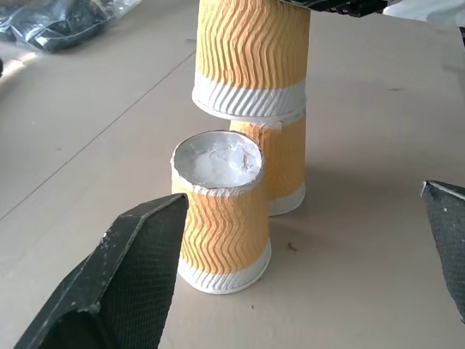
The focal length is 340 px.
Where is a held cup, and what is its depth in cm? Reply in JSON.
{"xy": [250, 52], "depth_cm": 18.0}
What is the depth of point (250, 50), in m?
0.180
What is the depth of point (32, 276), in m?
0.216
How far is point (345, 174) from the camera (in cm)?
30.5
